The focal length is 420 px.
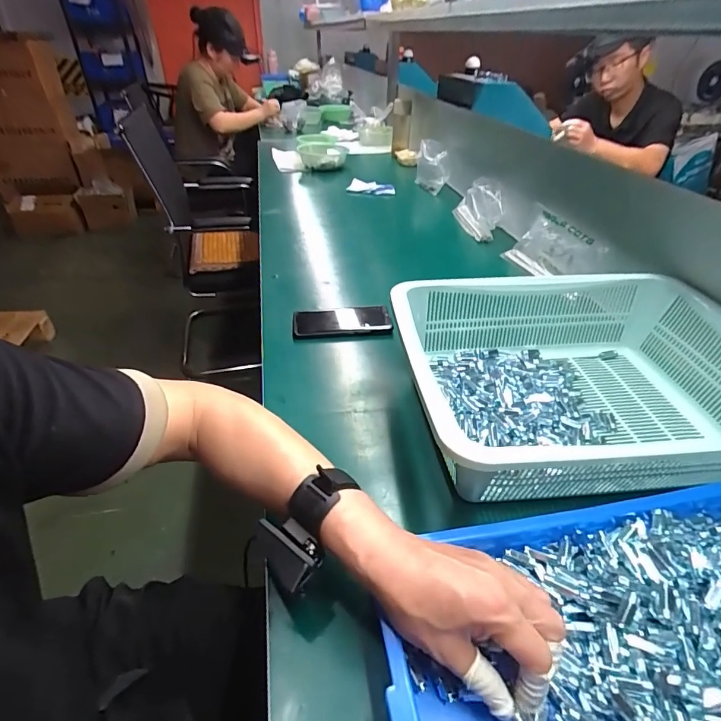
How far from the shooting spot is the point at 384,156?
170.2 centimetres

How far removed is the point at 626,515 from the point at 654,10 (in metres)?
0.554

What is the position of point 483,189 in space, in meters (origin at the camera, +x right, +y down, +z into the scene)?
(0.315, -0.440, 1.076)

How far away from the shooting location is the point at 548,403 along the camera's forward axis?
1.685 ft

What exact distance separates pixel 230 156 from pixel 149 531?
73.31 inches

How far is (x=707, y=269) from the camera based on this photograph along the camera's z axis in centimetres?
53.7

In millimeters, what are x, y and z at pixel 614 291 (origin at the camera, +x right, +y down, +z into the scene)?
(371, -101, 610)

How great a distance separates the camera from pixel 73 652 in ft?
1.325

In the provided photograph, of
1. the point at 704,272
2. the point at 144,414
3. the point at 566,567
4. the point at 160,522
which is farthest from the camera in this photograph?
the point at 160,522

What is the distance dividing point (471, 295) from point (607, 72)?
135.4cm

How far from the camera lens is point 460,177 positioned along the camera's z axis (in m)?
1.395

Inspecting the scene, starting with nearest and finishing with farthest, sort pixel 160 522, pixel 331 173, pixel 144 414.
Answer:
pixel 144 414, pixel 160 522, pixel 331 173

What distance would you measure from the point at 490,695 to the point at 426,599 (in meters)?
0.075

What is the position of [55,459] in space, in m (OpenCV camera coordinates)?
(-0.209, 0.068, 0.287)

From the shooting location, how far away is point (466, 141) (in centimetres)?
127.7

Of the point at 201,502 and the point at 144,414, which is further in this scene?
the point at 201,502

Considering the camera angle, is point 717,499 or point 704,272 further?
point 704,272

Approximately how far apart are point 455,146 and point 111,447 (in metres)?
1.348

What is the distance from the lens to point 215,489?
125.4 cm

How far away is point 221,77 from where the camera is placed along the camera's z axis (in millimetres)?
2041

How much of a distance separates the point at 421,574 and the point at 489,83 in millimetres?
1441

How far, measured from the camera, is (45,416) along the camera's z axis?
0.911 feet

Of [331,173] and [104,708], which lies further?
[331,173]
